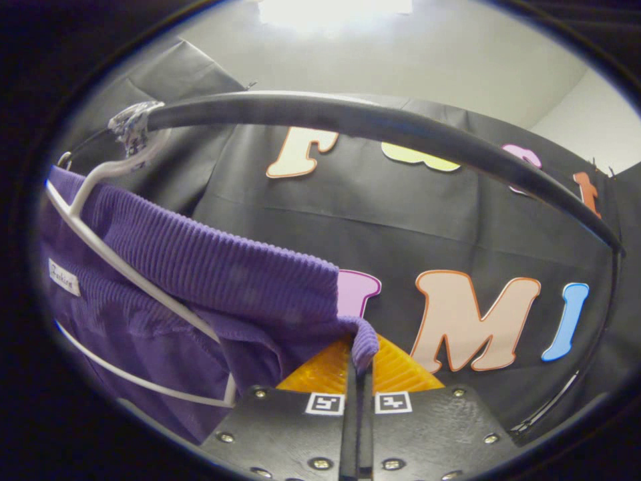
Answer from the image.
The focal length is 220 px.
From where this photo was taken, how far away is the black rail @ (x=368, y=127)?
0.069 meters
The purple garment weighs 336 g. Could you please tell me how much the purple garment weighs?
The purple garment weighs 336 g.
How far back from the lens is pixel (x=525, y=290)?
0.325 meters
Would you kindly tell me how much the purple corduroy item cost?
I'm sorry, but the photo can't tell me how much it cost.
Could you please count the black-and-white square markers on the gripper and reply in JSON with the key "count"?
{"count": 2}
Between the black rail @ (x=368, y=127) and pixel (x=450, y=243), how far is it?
0.437 meters
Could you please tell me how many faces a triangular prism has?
Five faces.
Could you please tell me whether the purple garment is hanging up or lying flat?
The purple garment is hanging up on a white hanger.
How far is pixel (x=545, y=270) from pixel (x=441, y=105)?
0.742 meters
